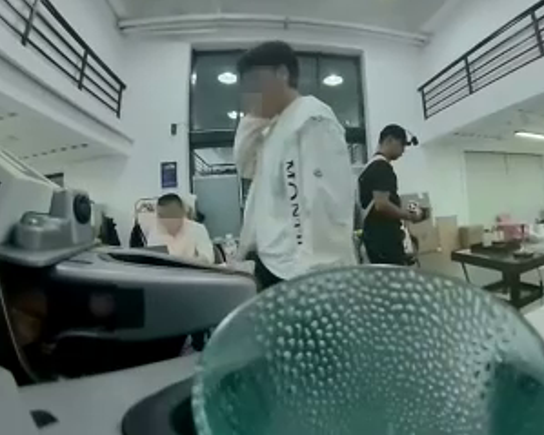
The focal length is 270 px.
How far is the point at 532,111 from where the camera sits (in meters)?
2.817

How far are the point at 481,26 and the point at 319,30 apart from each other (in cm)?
328.6

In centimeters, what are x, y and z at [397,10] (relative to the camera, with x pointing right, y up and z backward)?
(219.6, 433.6, -442.5)

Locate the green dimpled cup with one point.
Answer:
[377,414]

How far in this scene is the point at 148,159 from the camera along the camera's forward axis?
5.171 metres

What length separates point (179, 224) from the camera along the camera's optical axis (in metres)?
2.167

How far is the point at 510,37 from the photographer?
8.156 feet

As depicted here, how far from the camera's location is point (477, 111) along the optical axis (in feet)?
11.346

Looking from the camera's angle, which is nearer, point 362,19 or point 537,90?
point 537,90

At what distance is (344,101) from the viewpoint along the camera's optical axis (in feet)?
18.541

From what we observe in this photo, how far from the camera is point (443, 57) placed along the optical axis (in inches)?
170.97

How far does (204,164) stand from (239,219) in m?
1.224

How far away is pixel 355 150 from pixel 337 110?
38.15 inches

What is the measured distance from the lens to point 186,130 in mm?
5208

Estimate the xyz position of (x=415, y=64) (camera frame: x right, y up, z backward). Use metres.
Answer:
(3.065, 3.658, -5.263)

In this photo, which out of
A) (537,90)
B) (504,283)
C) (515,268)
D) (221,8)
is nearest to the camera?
(515,268)

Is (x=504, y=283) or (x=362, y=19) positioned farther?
(x=362, y=19)

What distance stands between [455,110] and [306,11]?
3.633 metres
